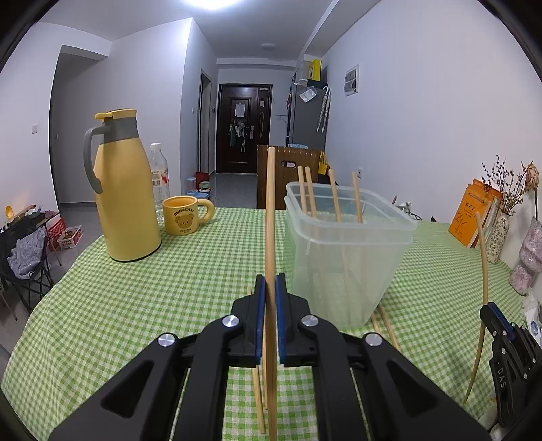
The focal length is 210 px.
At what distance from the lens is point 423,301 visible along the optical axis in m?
0.316

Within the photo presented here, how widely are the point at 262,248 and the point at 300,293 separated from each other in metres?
0.243

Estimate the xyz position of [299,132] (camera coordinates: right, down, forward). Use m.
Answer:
(0.453, -1.413, 2.801)

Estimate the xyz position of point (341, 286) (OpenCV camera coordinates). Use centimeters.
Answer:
(8.5, 6.7, 22.9)

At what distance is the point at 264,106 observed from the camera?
4.072 metres

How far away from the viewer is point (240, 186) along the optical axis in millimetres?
3710

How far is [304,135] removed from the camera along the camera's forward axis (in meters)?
2.825

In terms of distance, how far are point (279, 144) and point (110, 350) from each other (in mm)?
4789

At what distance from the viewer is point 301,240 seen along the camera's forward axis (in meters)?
0.206

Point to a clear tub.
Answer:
(346, 268)

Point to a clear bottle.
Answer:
(159, 180)

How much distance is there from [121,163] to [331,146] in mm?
2775

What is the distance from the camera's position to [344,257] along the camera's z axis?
207mm

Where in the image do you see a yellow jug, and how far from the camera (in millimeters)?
[124,190], 323 millimeters

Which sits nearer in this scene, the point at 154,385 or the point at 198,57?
the point at 154,385

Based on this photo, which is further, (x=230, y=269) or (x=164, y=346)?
(x=230, y=269)

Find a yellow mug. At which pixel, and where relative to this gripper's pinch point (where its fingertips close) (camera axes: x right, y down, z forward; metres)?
(185,215), offset (-0.206, -0.067, 0.354)

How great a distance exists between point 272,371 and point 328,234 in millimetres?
131

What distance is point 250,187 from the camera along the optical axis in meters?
3.700

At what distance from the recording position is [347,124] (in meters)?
2.043
